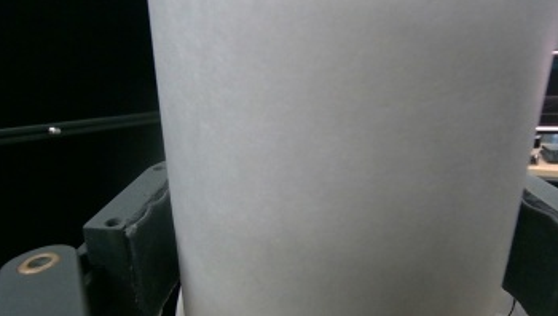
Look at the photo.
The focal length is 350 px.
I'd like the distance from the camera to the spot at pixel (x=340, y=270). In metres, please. About 0.053 m from the camera.
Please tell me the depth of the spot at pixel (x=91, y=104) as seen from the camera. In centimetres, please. I'd estimate 109.8 cm.
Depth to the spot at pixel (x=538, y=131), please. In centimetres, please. I'd estimate 145.3 cm.
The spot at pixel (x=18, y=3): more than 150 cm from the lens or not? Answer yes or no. No
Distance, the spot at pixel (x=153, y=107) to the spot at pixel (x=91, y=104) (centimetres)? Estimated: 21.8 cm.
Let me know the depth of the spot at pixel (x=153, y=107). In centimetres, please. It's 127.5 cm away.
